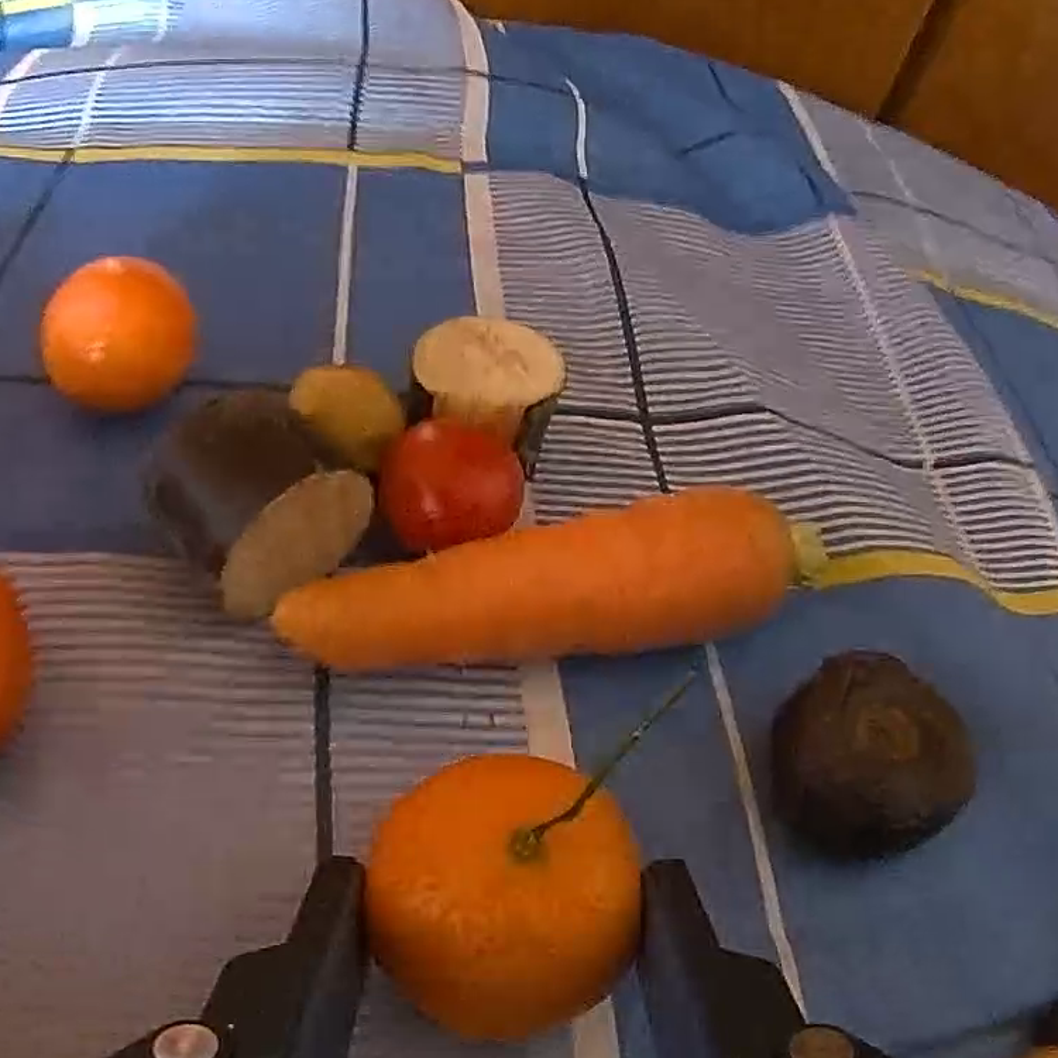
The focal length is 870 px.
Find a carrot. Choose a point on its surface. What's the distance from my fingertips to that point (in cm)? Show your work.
Where the fingertips would meet: at (496, 879), depth: about 13.1 cm
Carrot: at (697, 564), depth: about 15.8 cm
Ahead = object depth - fingertip depth = 15.8 - 13.1 = 2.7 cm
Right of the fingertips: about 3.7 cm
Down from the fingertips: about -5.1 cm
Total distance = sqrt(ahead^2 + right^2 + down^2) = sqrt(2.7^2 + 3.7^2 + (-5.1)^2) = 6.9 cm
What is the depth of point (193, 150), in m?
0.233
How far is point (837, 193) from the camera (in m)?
0.272
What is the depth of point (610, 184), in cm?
26.3
